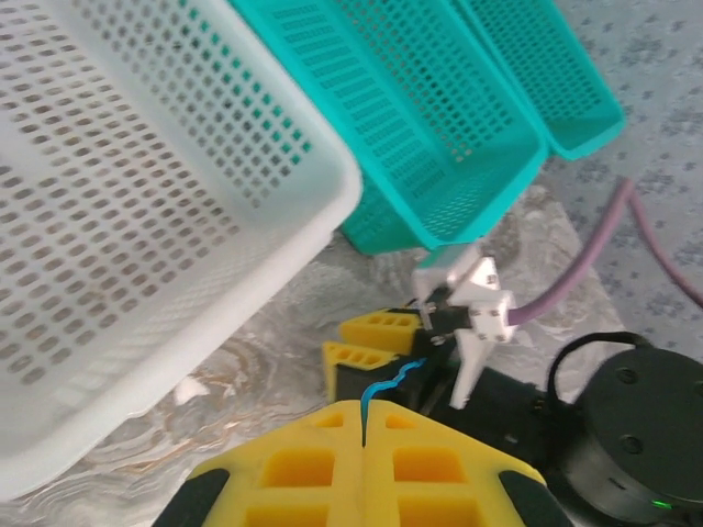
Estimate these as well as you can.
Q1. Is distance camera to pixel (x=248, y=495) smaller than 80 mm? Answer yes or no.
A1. yes

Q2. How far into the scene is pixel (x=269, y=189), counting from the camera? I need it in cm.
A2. approximately 32.2 cm

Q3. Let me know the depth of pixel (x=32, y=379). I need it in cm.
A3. approximately 24.0 cm

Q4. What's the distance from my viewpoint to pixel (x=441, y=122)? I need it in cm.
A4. approximately 50.3 cm

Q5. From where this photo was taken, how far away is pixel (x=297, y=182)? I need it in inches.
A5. approximately 12.1 in

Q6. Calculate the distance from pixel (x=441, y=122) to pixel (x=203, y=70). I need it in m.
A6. approximately 0.291 m

